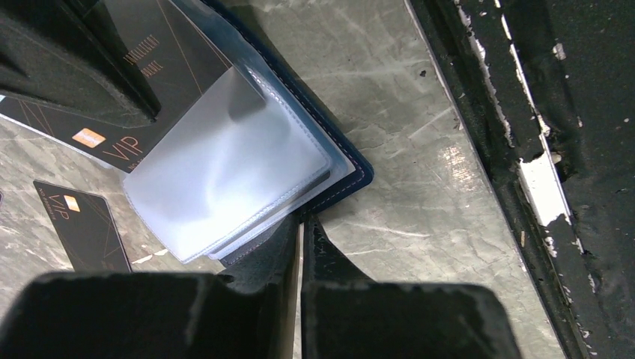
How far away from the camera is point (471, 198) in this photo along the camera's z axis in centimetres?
12.5

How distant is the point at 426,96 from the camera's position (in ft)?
0.36

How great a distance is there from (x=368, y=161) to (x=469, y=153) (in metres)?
0.04

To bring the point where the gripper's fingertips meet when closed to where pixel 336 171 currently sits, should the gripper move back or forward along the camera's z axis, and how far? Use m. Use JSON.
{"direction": "back", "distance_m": 0.019}

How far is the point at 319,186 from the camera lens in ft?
0.44

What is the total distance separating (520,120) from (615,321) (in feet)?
0.34

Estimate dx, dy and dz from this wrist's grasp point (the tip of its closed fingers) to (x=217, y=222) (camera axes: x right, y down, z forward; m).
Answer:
(-0.040, 0.002, 0.000)

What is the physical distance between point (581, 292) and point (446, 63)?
11.2 centimetres

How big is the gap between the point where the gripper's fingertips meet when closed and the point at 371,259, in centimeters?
3.9

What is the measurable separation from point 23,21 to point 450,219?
0.479ft

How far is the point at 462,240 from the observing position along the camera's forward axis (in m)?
0.14

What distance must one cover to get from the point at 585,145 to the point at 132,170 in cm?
17.4

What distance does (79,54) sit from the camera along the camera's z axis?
0.291ft

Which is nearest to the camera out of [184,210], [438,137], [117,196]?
[438,137]

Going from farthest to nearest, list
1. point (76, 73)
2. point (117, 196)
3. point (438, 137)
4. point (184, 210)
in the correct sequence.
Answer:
point (117, 196), point (184, 210), point (438, 137), point (76, 73)

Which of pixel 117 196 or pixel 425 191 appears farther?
pixel 117 196

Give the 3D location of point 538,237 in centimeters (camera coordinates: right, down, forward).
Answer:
(8.7, 2.2, 12.6)

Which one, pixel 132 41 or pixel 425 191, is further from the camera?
pixel 425 191

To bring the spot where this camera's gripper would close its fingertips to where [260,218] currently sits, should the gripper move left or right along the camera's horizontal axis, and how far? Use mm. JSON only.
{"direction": "left", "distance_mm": 19}

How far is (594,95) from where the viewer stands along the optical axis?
9.5 cm

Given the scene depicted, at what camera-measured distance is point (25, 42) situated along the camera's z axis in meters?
0.08

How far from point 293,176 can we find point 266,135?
0.80 inches

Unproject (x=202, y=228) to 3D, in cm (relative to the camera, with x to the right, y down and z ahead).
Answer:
(-5.4, 2.2, 15.2)

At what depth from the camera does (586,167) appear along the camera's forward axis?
0.11 m

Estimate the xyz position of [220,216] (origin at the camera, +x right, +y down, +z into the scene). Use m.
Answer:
(-0.044, 0.016, 0.147)

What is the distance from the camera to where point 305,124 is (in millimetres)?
122

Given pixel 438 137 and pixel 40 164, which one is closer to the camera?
pixel 438 137
